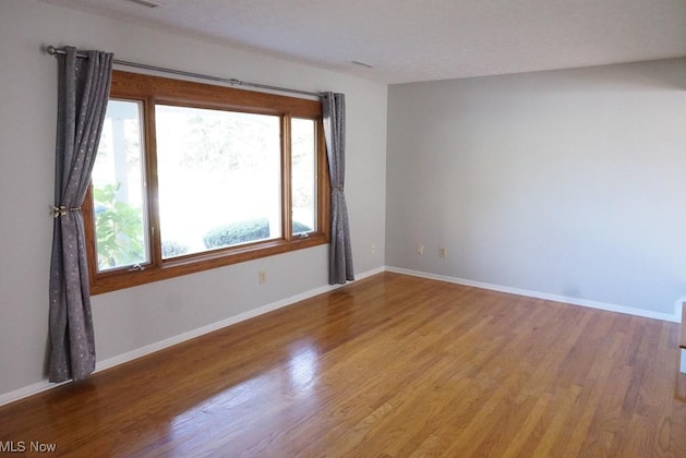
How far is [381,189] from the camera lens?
19.7 ft

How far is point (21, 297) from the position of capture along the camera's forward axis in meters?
2.84

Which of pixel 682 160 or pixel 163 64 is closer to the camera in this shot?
pixel 163 64

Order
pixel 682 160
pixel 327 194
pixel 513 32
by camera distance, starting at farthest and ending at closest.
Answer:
pixel 327 194 > pixel 682 160 > pixel 513 32

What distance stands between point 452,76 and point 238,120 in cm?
241

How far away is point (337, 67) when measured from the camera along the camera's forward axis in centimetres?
473

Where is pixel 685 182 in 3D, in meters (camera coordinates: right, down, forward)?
(3.00, -0.41, 4.14)

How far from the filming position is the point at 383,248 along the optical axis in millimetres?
6179

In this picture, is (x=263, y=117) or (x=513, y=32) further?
(x=263, y=117)

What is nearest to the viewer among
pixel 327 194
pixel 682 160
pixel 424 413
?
pixel 424 413

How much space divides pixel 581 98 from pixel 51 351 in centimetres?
487

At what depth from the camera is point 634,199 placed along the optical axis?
4396 millimetres

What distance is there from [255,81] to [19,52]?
72.8 inches

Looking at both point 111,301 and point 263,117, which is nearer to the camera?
point 111,301

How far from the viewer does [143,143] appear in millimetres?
3493

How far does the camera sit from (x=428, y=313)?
4.53 m

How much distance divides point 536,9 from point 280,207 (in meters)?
2.86

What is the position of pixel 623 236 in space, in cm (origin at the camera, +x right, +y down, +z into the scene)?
(266, 7, 449)

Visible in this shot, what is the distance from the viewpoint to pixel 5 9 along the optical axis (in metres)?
2.66

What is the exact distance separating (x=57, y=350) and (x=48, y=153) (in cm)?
122

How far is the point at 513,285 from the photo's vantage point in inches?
206

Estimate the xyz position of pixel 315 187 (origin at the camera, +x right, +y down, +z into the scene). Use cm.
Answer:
(-30, -46, 513)

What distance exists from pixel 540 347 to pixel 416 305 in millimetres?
1337
